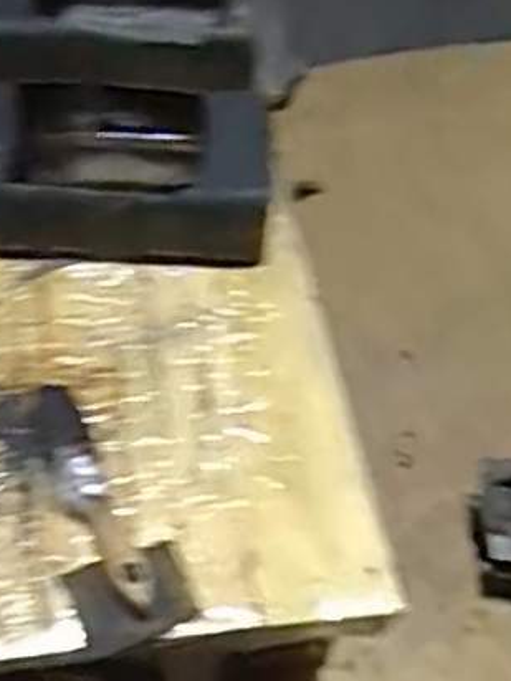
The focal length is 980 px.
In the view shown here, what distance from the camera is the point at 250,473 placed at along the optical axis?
53.8 centimetres

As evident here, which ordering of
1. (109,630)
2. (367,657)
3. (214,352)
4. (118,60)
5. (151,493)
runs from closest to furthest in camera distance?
(109,630) → (151,493) → (214,352) → (118,60) → (367,657)

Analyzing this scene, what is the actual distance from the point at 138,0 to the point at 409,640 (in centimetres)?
67.0

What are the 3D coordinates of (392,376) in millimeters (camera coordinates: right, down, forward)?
(167, 44, 1218)

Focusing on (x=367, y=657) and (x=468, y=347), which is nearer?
(x=367, y=657)

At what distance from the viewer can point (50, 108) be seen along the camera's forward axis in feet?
2.108

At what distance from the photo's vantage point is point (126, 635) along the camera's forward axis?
46.1cm

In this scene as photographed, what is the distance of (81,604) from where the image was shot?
18.64 inches

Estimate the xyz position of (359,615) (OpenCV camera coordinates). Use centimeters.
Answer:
(5.2, 13.8, 49.5)

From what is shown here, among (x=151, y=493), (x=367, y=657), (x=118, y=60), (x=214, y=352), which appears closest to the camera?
(x=151, y=493)

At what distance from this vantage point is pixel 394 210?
136.4 centimetres

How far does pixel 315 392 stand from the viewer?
1.847 feet

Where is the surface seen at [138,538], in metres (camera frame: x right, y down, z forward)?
(-0.061, 0.102, 0.504)

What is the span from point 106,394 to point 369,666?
557 millimetres

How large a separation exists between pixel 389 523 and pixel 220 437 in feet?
1.946

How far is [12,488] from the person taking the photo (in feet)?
1.700

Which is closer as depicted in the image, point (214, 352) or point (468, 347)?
point (214, 352)

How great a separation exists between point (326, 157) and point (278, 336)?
2.798 feet

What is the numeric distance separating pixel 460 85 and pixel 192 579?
3.688 feet

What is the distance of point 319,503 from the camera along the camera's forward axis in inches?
20.90

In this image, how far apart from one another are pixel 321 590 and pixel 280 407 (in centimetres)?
11.2

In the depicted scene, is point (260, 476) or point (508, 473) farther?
point (508, 473)

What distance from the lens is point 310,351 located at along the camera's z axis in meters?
0.579
